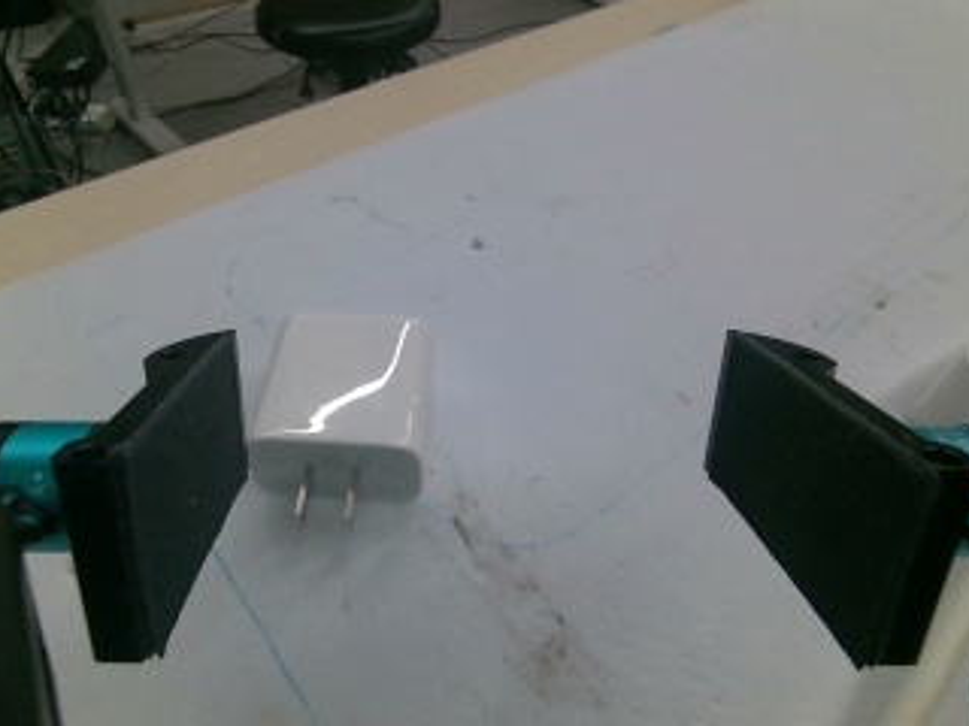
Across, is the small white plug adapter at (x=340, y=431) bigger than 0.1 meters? No
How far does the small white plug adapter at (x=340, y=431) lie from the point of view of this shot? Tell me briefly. Around 0.169 meters.
